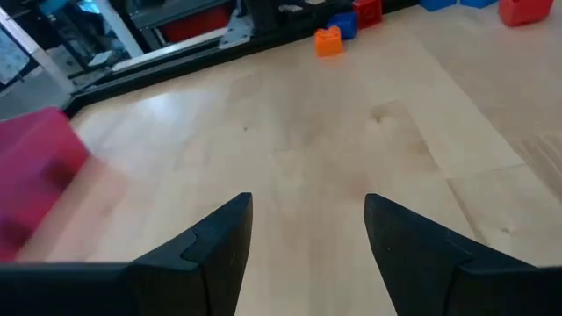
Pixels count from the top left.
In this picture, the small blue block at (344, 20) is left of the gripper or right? right
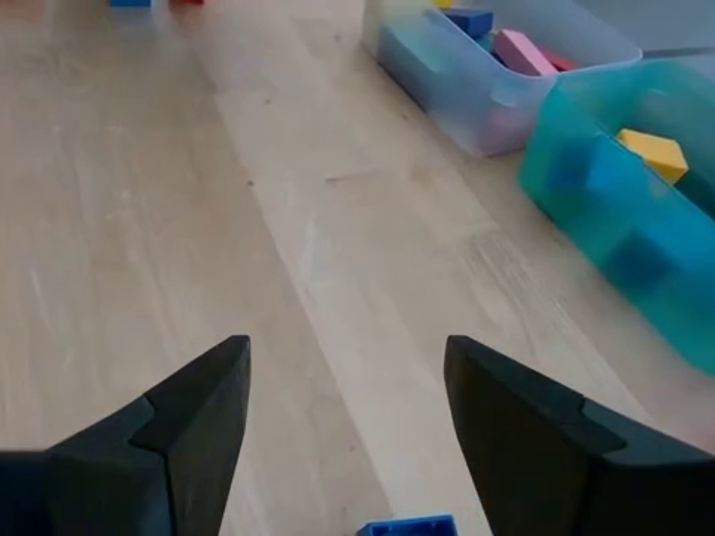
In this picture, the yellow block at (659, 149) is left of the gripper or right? right
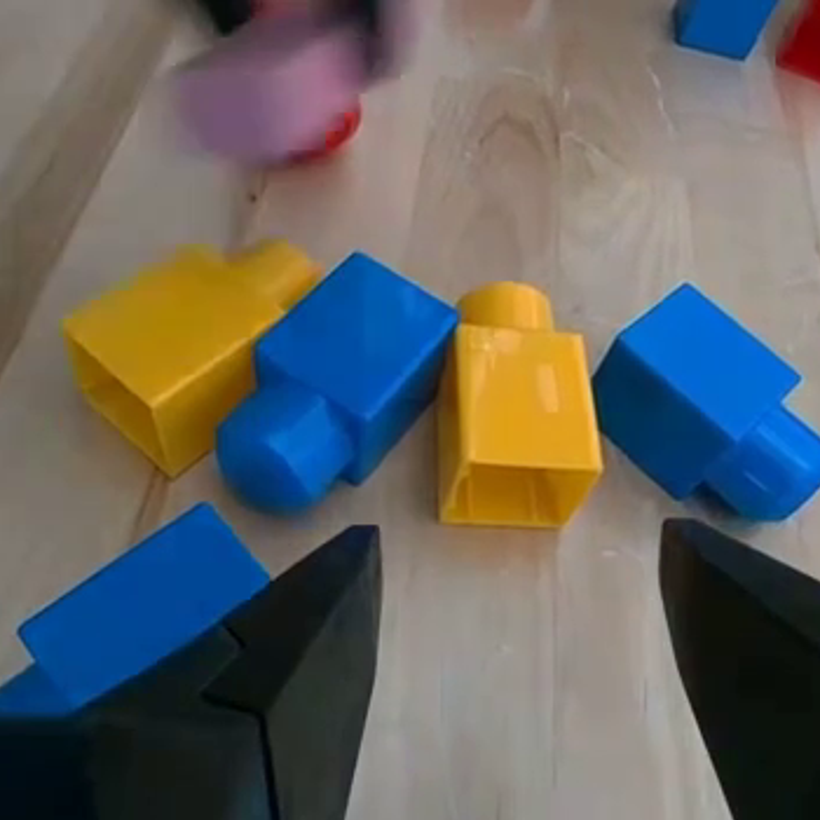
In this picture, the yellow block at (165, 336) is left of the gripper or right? left
